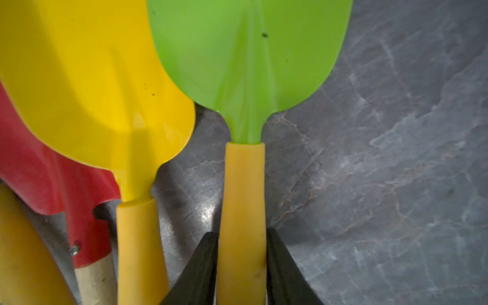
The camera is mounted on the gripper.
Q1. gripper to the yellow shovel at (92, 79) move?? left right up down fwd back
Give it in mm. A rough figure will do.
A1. left by 70 mm / up by 79 mm / forward by 21 mm

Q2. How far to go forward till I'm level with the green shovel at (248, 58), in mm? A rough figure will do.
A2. 14 mm

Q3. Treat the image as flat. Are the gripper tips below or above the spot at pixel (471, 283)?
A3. above

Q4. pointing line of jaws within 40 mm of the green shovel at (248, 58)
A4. no

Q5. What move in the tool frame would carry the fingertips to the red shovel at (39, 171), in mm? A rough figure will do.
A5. left by 123 mm / up by 29 mm / forward by 23 mm

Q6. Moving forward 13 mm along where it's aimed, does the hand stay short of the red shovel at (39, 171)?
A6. yes

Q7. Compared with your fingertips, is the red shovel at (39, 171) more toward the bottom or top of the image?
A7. top

